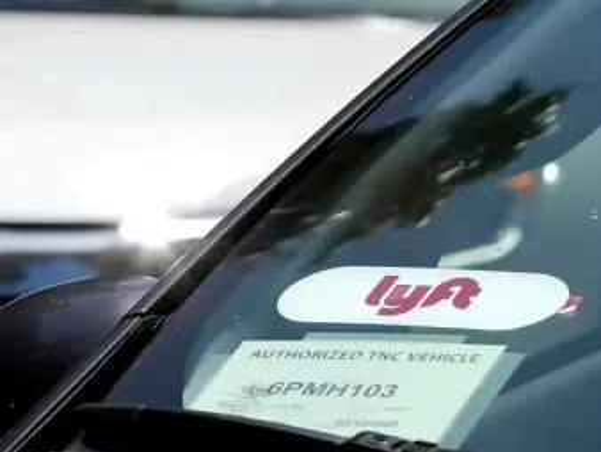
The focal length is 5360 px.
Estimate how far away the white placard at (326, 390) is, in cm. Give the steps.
Opposite edges: (187, 406), (503, 348)
Physical span ≈ 15.4 cm
Span in the image = √((503 - 187)² + (406 - 348)²) = 321 px
Depth = focal length · physical span / span in the image = 5360 · 15.4 / 321 = 257.1 cm
